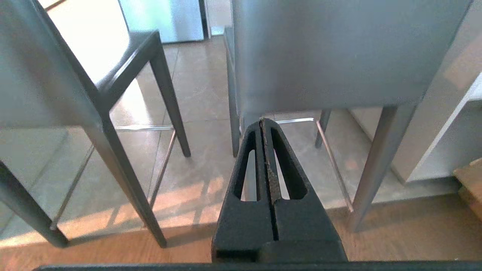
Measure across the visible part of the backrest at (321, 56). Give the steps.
True span: about 36.3 cm
Opposite edges: (235, 56), (443, 56)
Span in the image = 443 - 235 = 208 px
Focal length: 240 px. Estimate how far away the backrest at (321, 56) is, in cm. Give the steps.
Distance from the camera = focal length * true span / span in the image = 240 * 36.3 / 208 = 41.9 cm
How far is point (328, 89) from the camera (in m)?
0.445
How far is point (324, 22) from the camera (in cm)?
36.3
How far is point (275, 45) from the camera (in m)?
0.380
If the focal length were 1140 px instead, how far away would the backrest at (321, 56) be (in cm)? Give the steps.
Distance from the camera = focal length * true span / span in the image = 1140 * 36.3 / 208 = 199.0 cm
